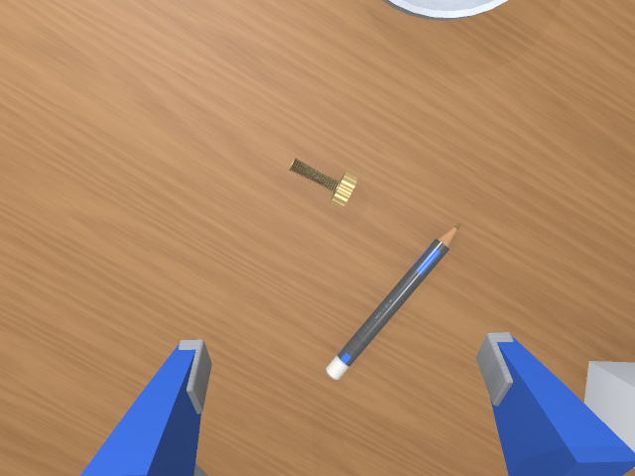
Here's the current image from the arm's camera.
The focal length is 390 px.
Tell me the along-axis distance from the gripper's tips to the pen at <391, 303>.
About 6cm.
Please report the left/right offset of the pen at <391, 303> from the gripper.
Right by 3cm.
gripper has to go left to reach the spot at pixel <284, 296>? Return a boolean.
True
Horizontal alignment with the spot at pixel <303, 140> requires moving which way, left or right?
Left.
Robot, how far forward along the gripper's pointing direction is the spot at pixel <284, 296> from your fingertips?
About 7cm.
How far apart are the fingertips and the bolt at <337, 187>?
About 10cm.
